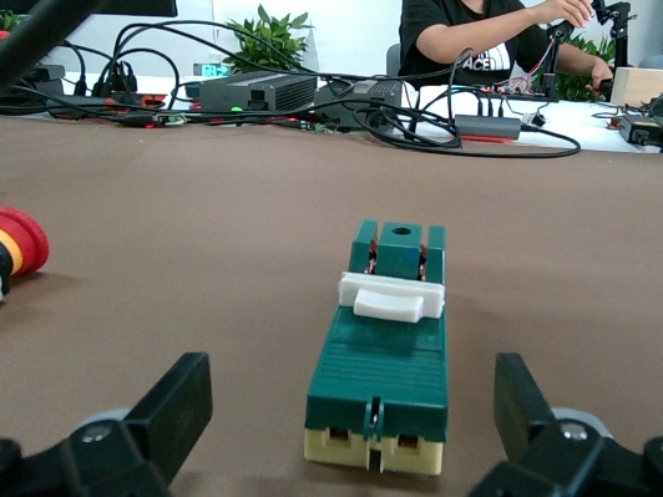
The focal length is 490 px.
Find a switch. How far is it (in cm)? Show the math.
Position in the image: (380, 368)
Edge pixels: (324, 343), (448, 351)
Size in pixels = sqrt((448 - 324)^2 + (351 - 343)^2) = 124 px
Actual size: about 4.3 cm
Depth = focal length * actual size / size in pixels = 490 * 4.3 / 124 = 17.0 cm
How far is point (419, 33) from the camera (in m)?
1.33
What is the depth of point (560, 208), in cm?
41.5
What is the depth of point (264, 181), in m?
0.45
